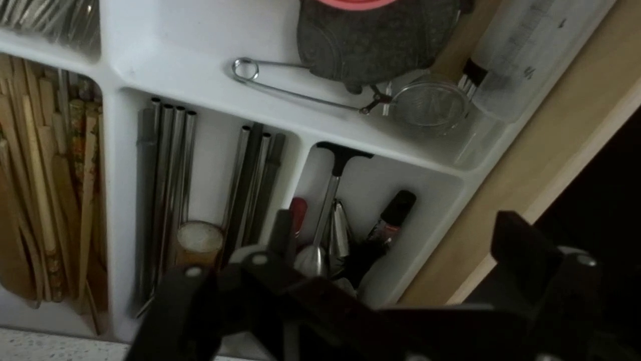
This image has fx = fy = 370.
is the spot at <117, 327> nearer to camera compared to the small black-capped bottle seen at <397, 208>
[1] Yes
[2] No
[2] No
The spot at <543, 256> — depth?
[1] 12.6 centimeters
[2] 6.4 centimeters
[1] 12.6 centimeters
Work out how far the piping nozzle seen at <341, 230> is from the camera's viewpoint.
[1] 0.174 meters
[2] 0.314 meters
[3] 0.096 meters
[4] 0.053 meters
[2] 0.314 meters
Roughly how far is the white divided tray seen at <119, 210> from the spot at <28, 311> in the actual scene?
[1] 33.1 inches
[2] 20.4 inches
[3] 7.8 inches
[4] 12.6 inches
[3] 7.8 inches
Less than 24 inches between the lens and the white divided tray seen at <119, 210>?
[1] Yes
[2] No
[1] Yes
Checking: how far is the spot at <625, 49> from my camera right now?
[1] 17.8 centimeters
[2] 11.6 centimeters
[1] 17.8 centimeters
